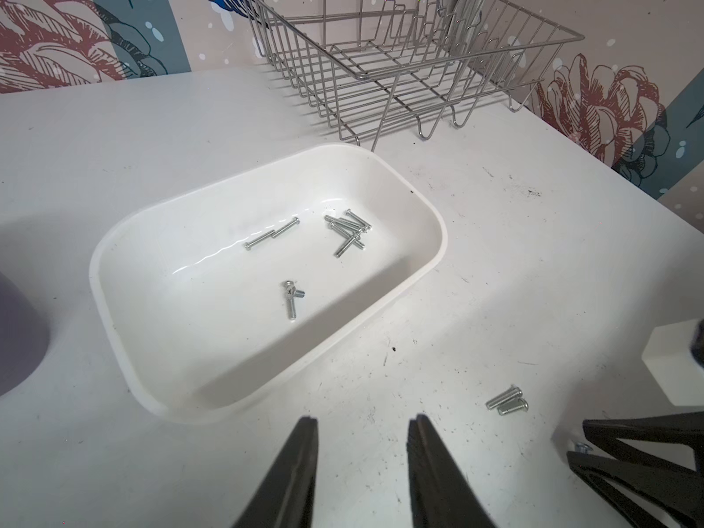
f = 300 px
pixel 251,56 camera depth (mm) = 505
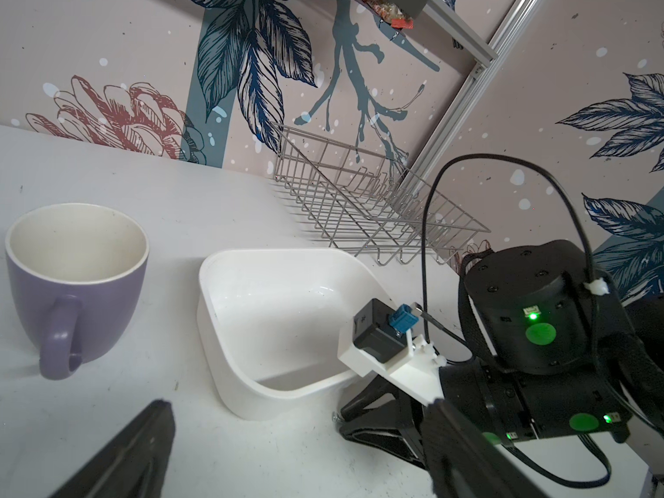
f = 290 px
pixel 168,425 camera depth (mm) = 89
